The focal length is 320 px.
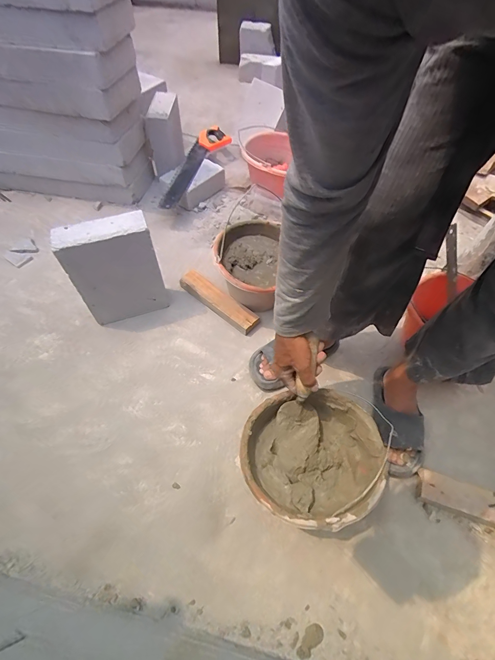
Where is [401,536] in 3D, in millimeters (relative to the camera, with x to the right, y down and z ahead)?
(301, 402, 632)

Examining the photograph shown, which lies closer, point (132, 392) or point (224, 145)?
point (132, 392)

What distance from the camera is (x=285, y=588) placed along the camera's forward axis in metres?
0.588

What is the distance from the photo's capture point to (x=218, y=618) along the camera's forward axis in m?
0.560

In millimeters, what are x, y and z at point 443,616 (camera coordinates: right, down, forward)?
(343, 500, 566)

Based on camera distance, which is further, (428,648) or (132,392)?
(132,392)

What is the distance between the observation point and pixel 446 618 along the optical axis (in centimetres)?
56.4

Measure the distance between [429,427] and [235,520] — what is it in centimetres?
49.0

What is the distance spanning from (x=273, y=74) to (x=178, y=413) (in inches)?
54.22

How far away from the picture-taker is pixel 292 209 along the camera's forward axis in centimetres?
35.0

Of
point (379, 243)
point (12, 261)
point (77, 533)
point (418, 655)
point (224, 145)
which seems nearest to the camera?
point (379, 243)

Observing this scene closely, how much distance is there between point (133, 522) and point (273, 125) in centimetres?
128.3

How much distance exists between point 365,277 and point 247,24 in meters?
1.736

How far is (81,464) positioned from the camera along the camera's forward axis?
70.4 cm

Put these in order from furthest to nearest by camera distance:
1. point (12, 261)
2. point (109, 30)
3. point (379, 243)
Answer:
point (12, 261) > point (109, 30) > point (379, 243)

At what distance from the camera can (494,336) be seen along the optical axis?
0.496m

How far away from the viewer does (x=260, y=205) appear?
1.122 m

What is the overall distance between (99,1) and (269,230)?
0.603 meters

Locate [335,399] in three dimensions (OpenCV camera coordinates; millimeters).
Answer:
(172, 134, 628)

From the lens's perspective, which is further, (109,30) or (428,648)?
(109,30)

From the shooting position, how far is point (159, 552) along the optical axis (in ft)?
2.015

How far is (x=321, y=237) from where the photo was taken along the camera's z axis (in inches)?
14.23

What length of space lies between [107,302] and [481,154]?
0.794 metres
